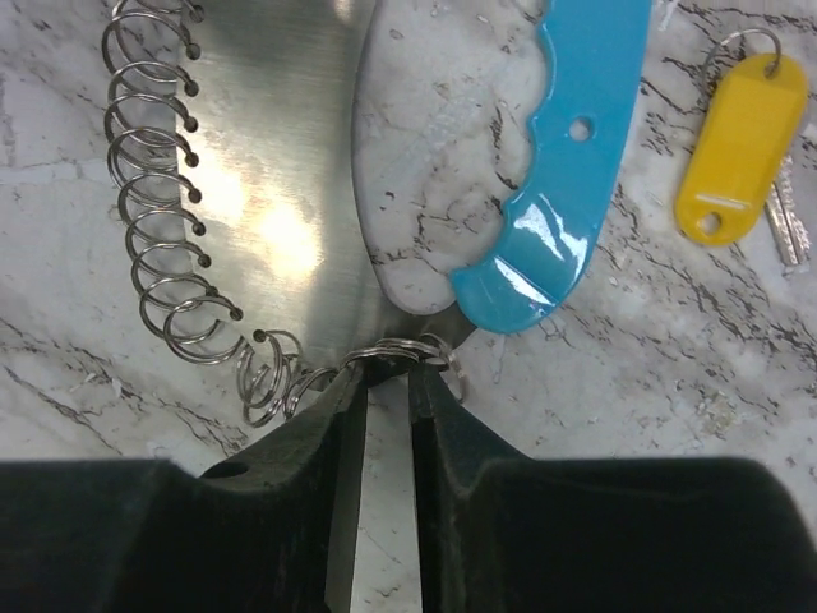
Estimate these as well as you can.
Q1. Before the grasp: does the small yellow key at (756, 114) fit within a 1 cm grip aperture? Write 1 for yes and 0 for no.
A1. 0

